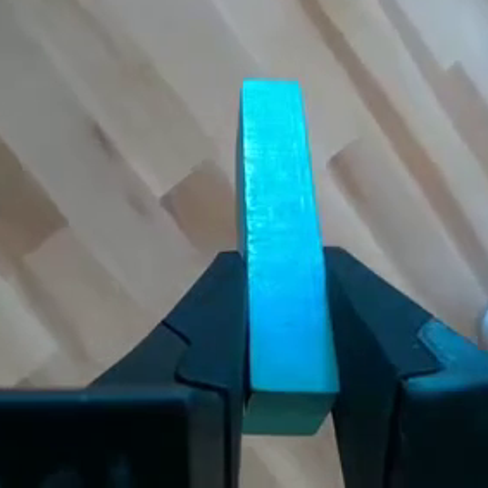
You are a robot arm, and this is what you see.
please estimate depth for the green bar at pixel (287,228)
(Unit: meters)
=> 0.103 meters
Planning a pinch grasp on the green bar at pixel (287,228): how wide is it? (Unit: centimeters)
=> 1.4 centimeters
